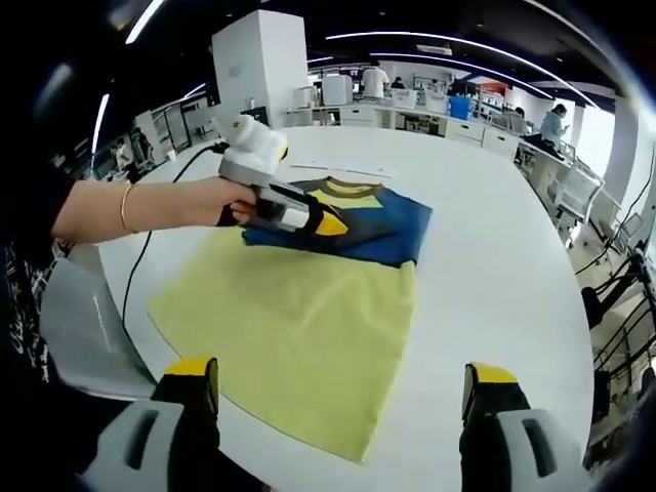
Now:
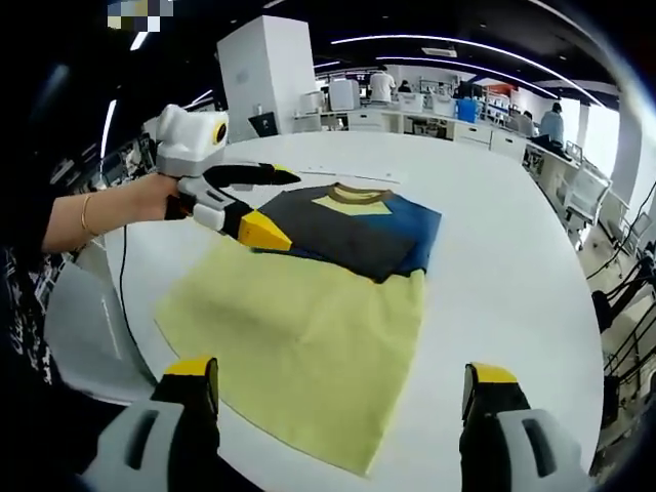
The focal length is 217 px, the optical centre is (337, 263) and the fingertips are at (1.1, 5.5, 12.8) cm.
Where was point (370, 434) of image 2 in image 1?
[364, 421]
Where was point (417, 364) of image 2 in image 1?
[409, 352]
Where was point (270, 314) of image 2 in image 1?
[265, 304]
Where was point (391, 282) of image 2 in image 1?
[382, 273]
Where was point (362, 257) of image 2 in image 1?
[353, 249]
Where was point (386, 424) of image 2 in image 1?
[381, 411]
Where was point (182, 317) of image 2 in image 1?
[178, 310]
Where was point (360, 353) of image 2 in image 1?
[353, 342]
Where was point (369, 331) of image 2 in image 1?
[362, 321]
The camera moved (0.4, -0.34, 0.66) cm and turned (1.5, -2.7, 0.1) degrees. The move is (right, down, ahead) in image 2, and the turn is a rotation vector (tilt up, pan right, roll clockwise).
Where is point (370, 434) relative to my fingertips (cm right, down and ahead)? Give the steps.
Match in image 1: (364, 421)
Lens distortion: too large to triangulate
Estimated depth: about 14.1 cm
Right of the camera: about 2.7 cm
Down from the camera: about 14.6 cm
Offset = (right, down, depth) - fingertips = (2.7, 14.6, 14.1) - (1.1, 5.5, 12.8) = (1.6, 9.1, 1.3) cm
Would the fingertips close on that exact spot? no
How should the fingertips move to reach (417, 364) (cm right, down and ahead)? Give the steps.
Match in image 1: (409, 352)
Lens distortion: too large to triangulate
Estimated depth: about 18.3 cm
Right of the camera: about 7.7 cm
Down from the camera: about 9.8 cm
Offset = (right, down, depth) - fingertips = (7.7, 9.8, 18.3) - (1.1, 5.5, 12.8) = (6.6, 4.3, 5.5) cm
Would the fingertips close on that exact spot? no
